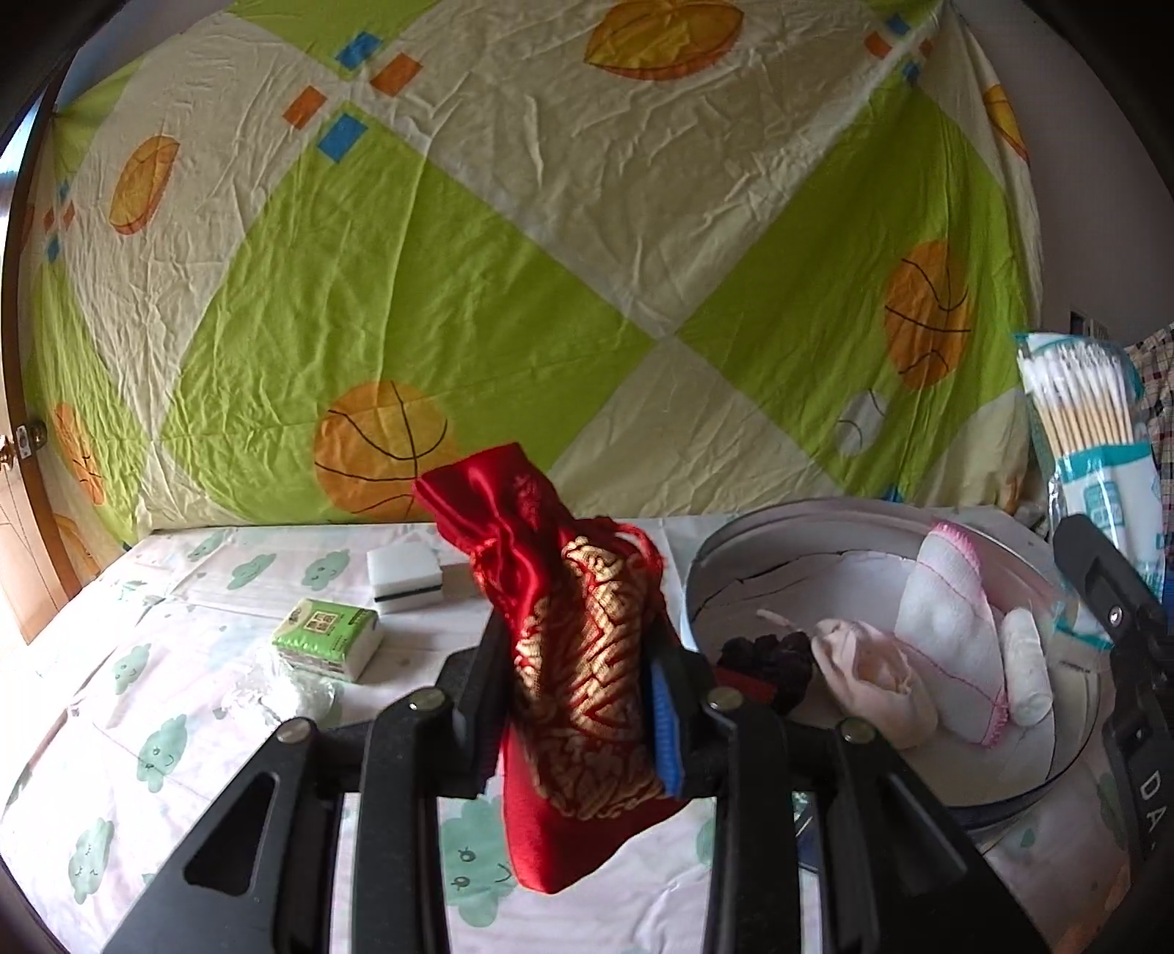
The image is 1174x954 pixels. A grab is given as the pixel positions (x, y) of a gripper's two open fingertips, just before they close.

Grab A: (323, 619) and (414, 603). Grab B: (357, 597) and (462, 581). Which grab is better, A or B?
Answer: B

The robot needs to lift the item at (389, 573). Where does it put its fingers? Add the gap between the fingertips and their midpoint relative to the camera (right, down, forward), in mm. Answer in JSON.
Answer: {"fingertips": [[362, 594], [453, 571]], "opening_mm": 77, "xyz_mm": [-132, 64, 336]}

